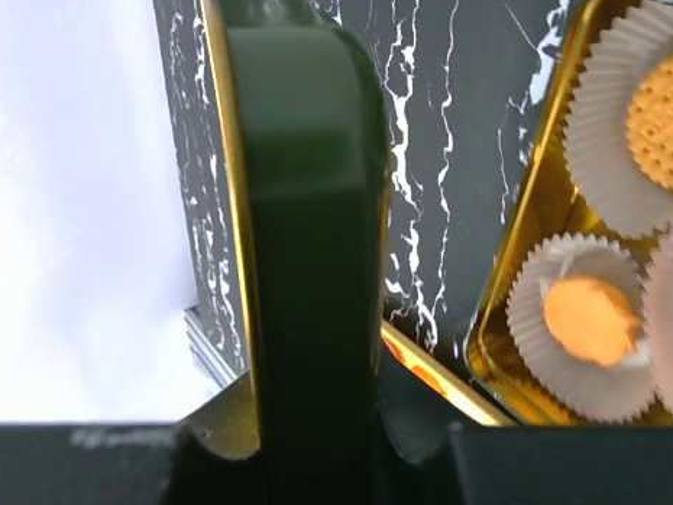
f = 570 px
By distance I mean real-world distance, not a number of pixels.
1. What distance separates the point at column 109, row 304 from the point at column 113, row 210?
14.3cm
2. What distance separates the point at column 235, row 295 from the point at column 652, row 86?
53.3cm
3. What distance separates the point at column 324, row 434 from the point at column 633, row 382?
19.9cm
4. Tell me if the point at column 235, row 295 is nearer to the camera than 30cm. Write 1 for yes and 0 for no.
0
